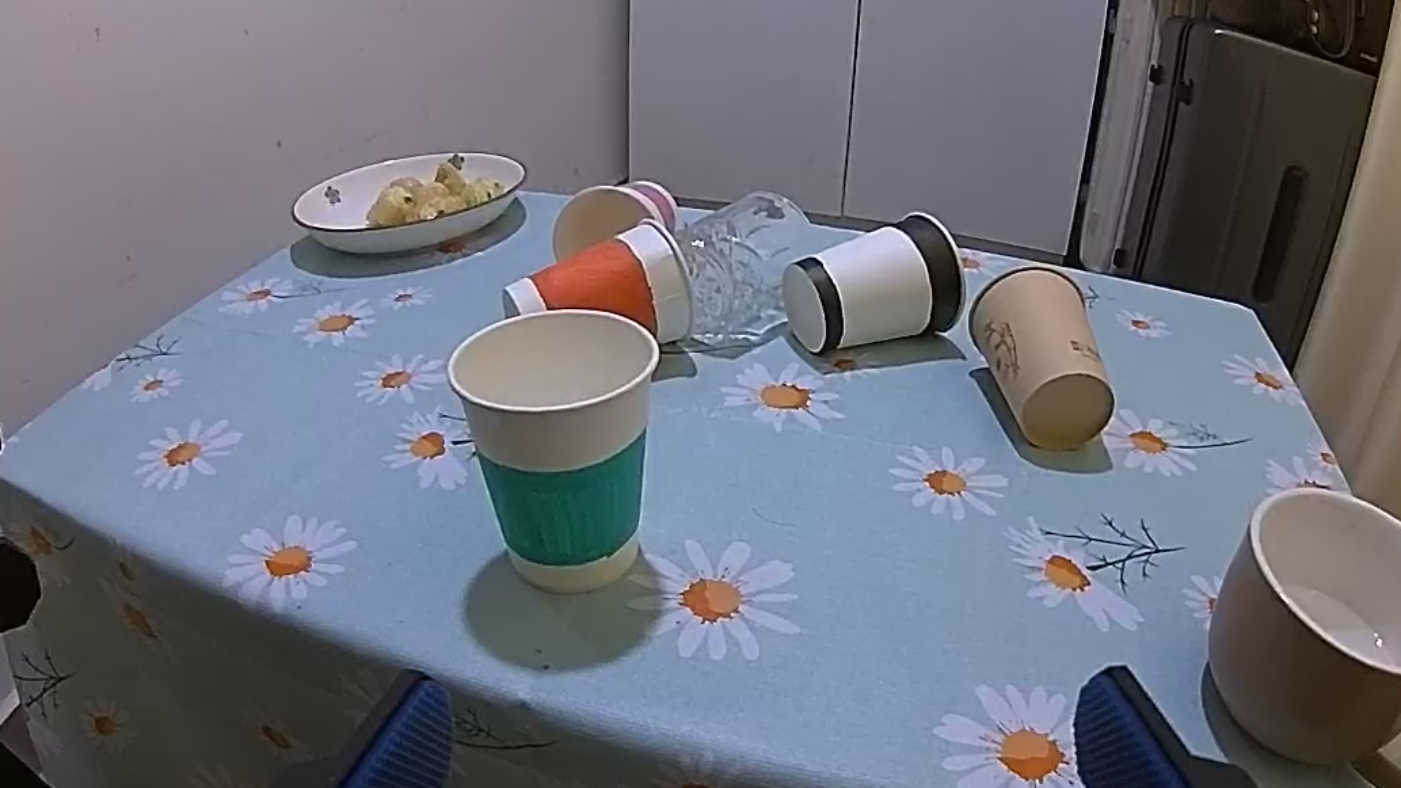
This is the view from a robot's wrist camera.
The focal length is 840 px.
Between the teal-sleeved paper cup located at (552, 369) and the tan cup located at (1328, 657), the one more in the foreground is the tan cup.
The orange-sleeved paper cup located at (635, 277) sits 43.0 cm from the camera.
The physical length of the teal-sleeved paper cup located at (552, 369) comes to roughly 10.6 cm.
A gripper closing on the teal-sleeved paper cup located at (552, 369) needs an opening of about 6.0 cm.
